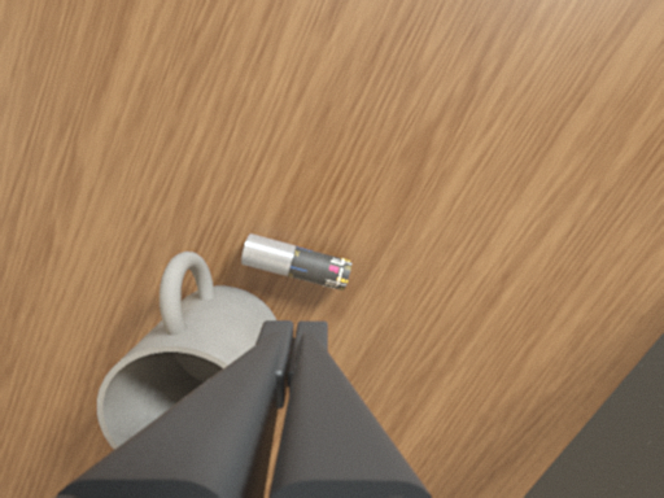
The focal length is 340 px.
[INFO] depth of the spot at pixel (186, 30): 0.202 meters
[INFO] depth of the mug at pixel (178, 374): 0.248 meters
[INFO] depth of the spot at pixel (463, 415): 0.274 meters
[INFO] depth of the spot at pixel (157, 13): 0.199 meters
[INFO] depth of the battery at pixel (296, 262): 0.218 meters
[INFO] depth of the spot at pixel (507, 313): 0.251 meters
